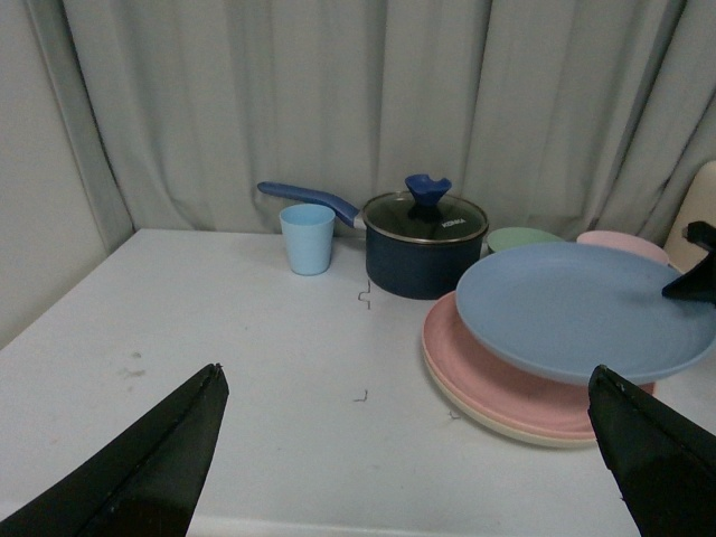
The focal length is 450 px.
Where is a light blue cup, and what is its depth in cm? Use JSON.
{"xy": [304, 260], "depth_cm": 61.7}
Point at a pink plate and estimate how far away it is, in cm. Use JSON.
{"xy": [533, 408], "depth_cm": 41.4}
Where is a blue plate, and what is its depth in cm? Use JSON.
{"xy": [561, 308], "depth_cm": 44.1}
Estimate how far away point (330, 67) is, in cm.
57.5
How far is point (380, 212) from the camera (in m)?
0.603
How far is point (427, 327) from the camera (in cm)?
47.5
